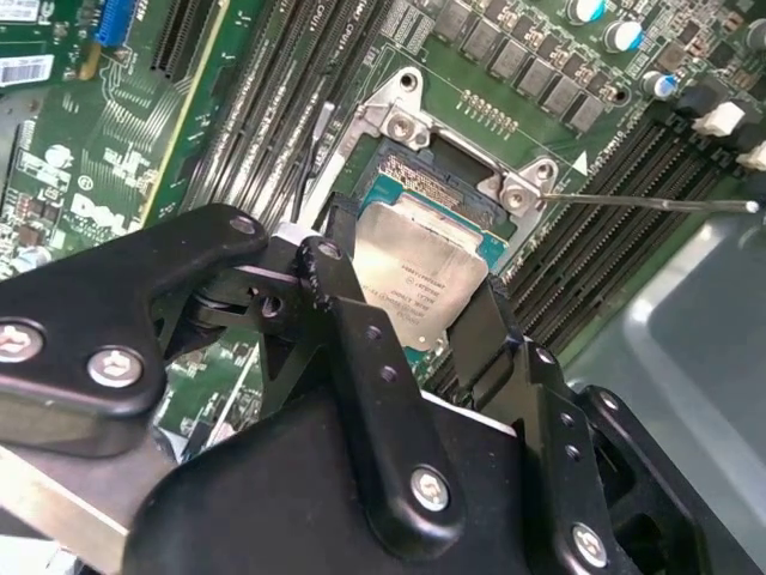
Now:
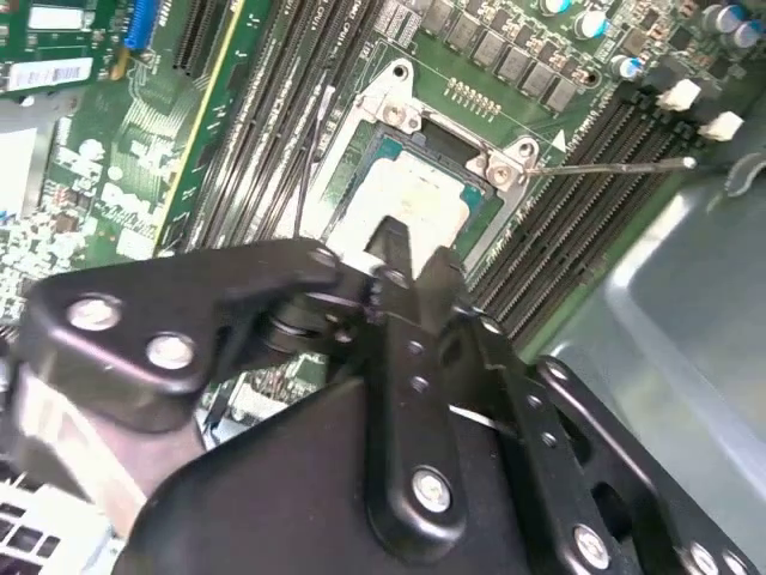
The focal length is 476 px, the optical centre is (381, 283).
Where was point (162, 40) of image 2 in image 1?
[139, 36]
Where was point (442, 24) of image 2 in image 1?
[458, 30]
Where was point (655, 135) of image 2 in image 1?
[687, 161]
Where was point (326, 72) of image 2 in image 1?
[324, 79]
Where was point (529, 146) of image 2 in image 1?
[548, 168]
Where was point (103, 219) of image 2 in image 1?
[72, 233]
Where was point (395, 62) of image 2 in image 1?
[403, 71]
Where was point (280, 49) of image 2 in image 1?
[274, 52]
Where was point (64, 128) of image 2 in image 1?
[27, 132]
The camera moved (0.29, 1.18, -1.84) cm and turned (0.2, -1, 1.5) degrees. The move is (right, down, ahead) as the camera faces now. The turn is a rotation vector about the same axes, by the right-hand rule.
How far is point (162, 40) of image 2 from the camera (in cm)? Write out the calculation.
Same point in image 1: (139, 36)
Lens distortion: small
Corrected for the turn = (139, 36) rotated by (-0.2, 1, -1.5) degrees = (144, 46)
Shift in x = 144 - 162 = -18 px
Pixels from centre = 144 - 381 = -237 px
Depth = (focal length × move right - pixels from centre × move ahead) / shift = (476 × 0.29 - (-237) × (-1.84)) / (-18) = (138.04 - 436.08) / (-18) = -298.04 / (-18) = 16.6 cm
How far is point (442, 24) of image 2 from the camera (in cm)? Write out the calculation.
Same point in image 1: (458, 30)
Lens distortion: small
Corrected for the turn = (458, 30) rotated by (-0.2, 1, -1.5) degrees = (460, 29)
Shift in x = 460 - 442 = 18 px
Pixels from centre = 460 - 381 = 79 px
Depth = (focal length × move right - pixels from centre × move ahead) / shift = (476 × 0.29 - 79 × (-1.84)) / 18 = (138.04 - (-145.36)) / 18 = 283.4 / 18 = 15.7 cm
